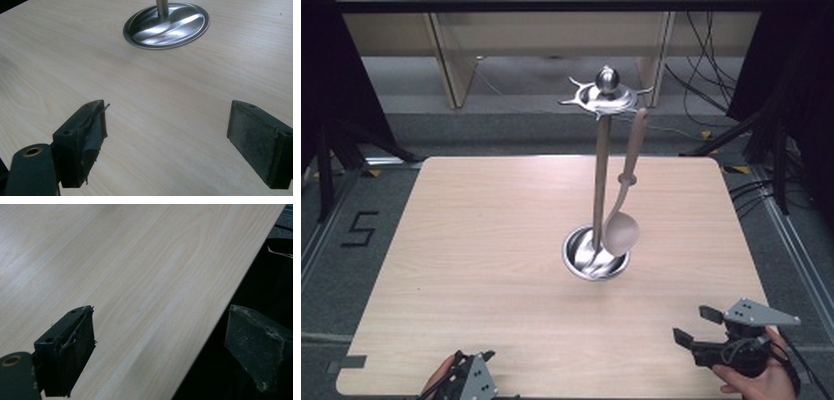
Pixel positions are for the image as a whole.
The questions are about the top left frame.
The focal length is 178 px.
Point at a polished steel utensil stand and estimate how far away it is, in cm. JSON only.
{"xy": [165, 25], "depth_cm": 28.9}
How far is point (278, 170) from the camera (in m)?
0.068
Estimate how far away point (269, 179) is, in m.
0.071
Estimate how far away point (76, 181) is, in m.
0.067
